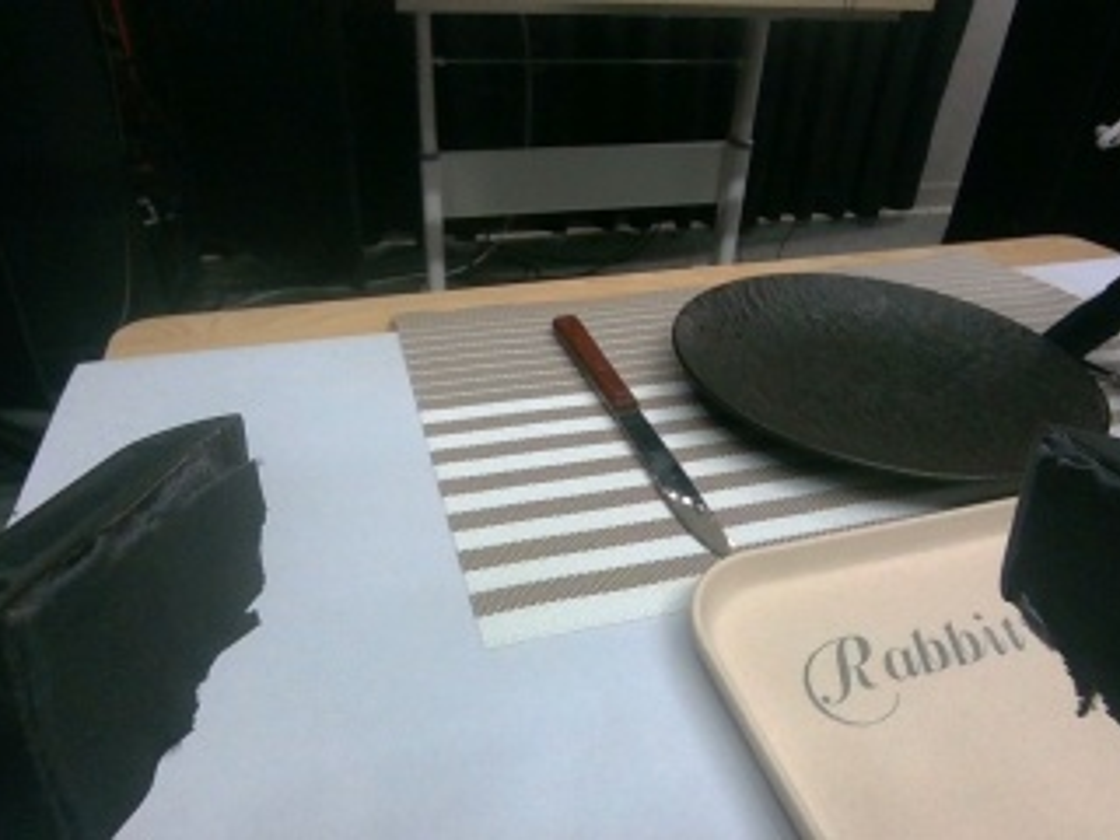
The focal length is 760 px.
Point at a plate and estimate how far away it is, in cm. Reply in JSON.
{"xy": [866, 369], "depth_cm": 40.4}
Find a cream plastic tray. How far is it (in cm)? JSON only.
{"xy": [890, 684], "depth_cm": 24.0}
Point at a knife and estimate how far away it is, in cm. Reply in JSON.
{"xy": [677, 488], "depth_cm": 32.0}
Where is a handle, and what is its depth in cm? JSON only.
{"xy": [572, 334], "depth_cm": 42.5}
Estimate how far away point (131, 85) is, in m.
1.660
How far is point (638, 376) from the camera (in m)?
0.403
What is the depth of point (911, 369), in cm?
40.5
